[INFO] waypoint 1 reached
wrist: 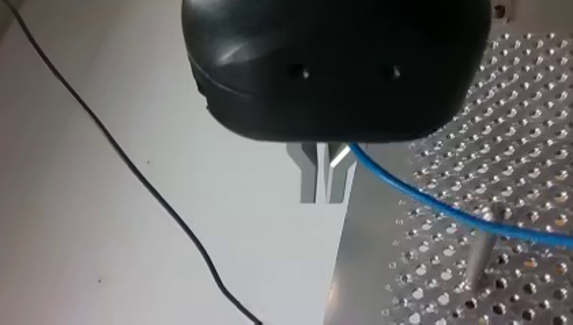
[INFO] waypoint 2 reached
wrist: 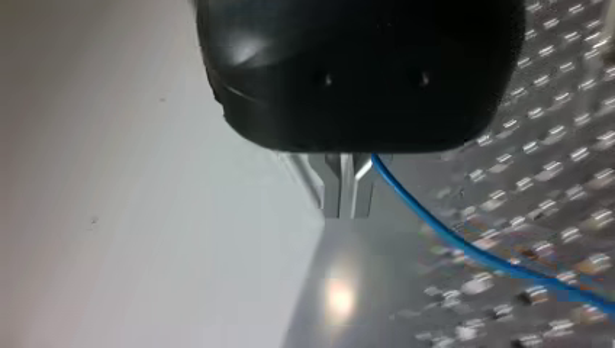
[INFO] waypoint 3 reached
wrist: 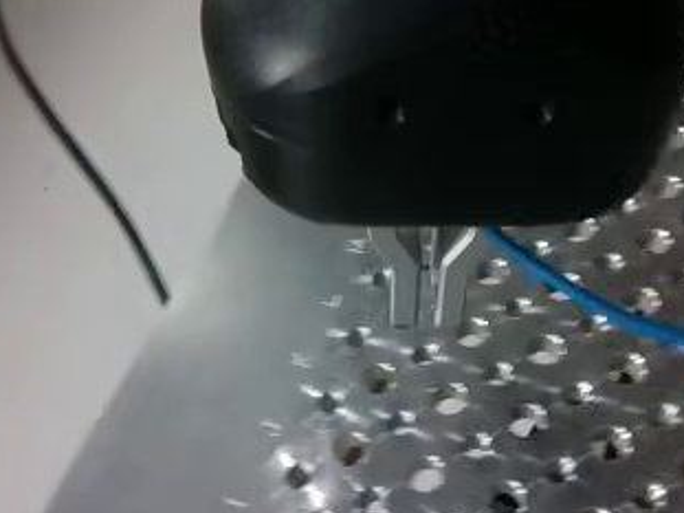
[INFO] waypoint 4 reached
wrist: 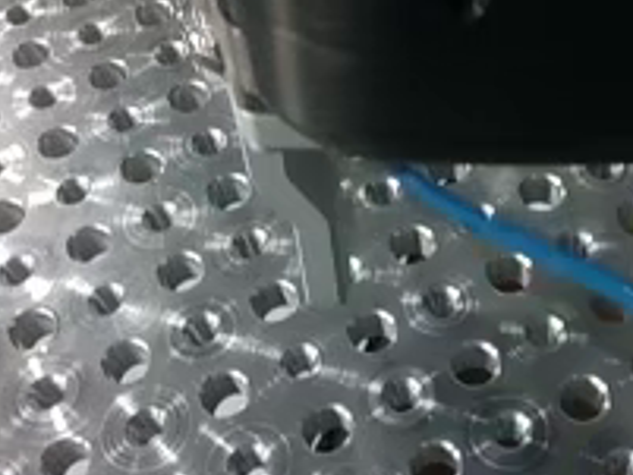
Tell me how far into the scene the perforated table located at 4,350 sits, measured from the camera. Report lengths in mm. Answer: 188
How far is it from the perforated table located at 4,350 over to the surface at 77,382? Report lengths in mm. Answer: 16
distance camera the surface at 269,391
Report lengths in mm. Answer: 174
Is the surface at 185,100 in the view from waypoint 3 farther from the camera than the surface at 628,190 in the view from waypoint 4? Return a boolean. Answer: true
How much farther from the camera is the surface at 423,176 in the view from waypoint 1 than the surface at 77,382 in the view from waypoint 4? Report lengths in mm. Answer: 200
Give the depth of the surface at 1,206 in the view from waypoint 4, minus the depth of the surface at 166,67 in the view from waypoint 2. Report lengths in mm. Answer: -112
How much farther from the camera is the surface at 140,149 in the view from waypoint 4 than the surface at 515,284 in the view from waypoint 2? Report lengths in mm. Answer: 27
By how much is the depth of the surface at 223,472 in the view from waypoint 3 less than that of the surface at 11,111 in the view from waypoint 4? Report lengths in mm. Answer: 45
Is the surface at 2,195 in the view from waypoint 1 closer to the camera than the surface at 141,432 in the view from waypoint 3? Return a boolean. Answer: false
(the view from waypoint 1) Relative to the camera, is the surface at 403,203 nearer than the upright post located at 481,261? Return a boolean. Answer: false
